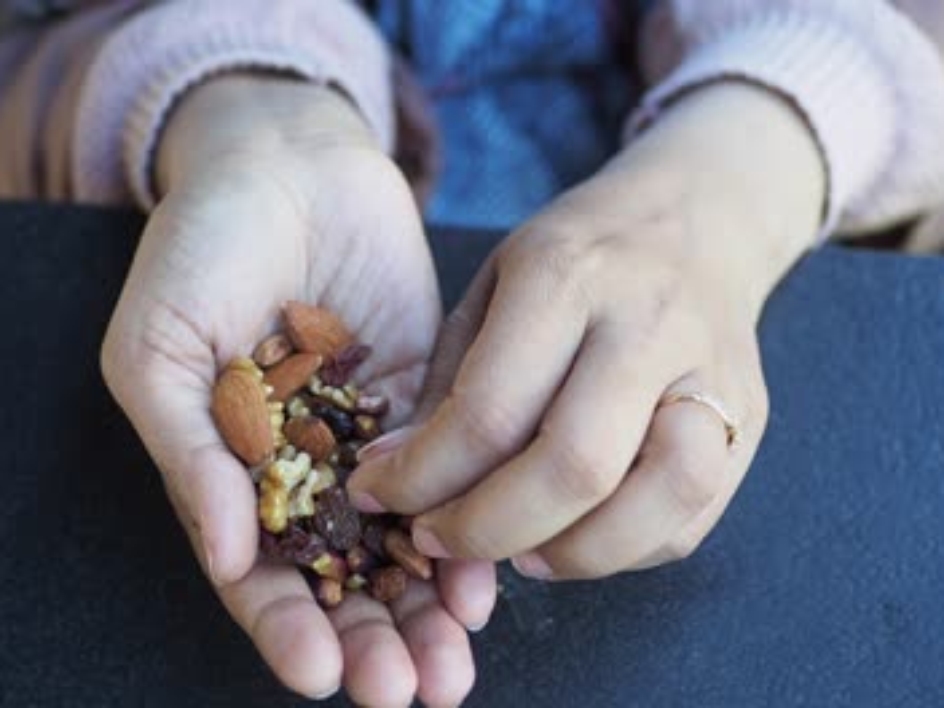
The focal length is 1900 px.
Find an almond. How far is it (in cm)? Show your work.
Location: (242, 414)
Edges: (234, 363), (256, 465)
Apparent size = √((256 - 234)² + (465 - 363)²) = 104 px
Actual size ≈ 2.4 cm
Depth = focal length · actual size / apparent size = 1900 · 2.4 / 104 = 43.8 cm
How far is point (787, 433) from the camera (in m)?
0.465
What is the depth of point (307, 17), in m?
0.565
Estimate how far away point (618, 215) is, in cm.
46.9
